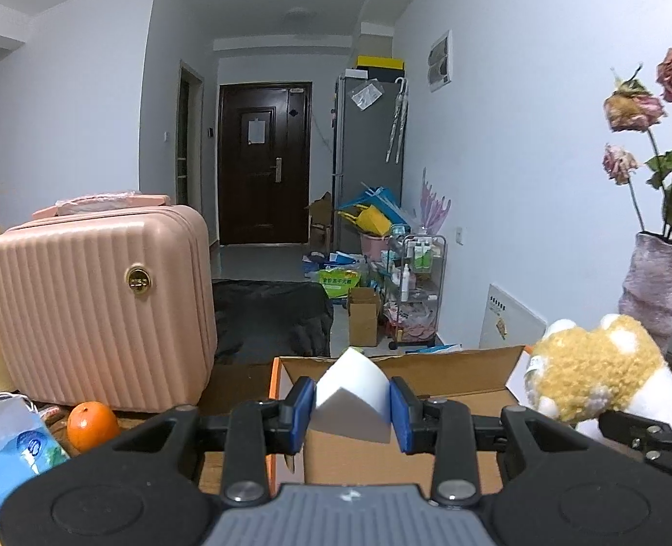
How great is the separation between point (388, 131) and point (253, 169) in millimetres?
2205

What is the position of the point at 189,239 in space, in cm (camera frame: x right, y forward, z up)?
(-15.3, 35.9, 3.7)

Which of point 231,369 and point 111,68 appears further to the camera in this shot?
point 111,68

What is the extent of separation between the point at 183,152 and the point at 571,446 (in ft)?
12.821

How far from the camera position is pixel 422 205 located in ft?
7.626

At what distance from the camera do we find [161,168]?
2663 mm

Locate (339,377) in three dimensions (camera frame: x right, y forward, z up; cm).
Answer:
(0.1, 12.6, -3.7)

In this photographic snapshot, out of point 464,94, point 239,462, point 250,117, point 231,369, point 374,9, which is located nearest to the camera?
point 239,462

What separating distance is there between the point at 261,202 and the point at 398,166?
224.0cm

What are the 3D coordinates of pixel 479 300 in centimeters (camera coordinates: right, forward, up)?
(64.6, 155.3, -11.9)

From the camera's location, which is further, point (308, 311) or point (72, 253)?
point (308, 311)

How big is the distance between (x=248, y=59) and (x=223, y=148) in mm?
1202

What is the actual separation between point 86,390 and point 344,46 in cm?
450.8

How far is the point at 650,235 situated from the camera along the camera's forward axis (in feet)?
1.298

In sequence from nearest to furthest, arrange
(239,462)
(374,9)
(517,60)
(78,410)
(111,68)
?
(239,462) → (78,410) → (517,60) → (111,68) → (374,9)

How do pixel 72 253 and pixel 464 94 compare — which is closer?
pixel 72 253

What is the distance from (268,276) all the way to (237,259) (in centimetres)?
80.3

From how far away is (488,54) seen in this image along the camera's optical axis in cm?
131.3

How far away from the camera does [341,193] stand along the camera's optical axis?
2.828 m

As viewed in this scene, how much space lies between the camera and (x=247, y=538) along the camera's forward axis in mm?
44

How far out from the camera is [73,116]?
78.37 inches

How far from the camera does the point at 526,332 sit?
3.727ft

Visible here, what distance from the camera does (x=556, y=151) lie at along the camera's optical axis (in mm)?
965
